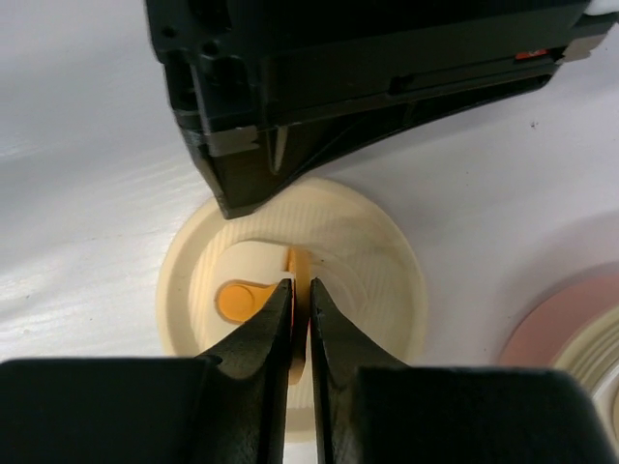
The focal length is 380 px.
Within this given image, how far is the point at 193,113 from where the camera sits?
75 mm

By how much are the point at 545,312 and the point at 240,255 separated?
0.128 meters

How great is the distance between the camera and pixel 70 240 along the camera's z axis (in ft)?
0.593

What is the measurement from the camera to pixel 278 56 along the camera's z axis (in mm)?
61

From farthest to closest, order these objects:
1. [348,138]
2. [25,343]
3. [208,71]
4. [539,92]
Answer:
1. [25,343]
2. [539,92]
3. [348,138]
4. [208,71]

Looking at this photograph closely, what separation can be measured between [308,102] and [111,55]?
5.80 inches

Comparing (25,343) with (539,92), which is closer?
(539,92)

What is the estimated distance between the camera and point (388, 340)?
0.524 ft

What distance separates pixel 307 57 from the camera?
2.47 inches

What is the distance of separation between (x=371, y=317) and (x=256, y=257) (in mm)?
55

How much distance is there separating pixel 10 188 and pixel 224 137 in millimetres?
174

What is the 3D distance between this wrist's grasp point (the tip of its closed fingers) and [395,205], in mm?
58

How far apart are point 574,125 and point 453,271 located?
8.2cm

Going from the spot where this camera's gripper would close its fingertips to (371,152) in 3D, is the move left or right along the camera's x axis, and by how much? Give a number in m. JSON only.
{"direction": "right", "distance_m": 0.032}

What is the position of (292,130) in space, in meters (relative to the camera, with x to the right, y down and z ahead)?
(-0.005, -0.031, 0.111)

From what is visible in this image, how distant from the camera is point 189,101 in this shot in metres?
0.075

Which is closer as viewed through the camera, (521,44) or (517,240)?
(521,44)

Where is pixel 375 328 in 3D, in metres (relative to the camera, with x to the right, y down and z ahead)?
(0.028, 0.039, 0.160)

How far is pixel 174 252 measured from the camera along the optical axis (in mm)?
159

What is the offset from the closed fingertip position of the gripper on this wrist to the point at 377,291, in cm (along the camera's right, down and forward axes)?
(3.2, 0.4, 1.1)

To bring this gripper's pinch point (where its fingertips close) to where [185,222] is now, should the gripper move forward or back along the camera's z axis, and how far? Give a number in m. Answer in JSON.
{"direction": "forward", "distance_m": 0.028}

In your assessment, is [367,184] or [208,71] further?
[367,184]

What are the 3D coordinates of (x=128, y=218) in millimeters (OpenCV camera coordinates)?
(-86, -8, 178)

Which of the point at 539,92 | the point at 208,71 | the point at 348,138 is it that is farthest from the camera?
the point at 539,92

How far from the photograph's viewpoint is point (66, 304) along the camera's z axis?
0.599ft

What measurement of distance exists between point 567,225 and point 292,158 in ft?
0.422

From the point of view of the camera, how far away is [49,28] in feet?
0.577
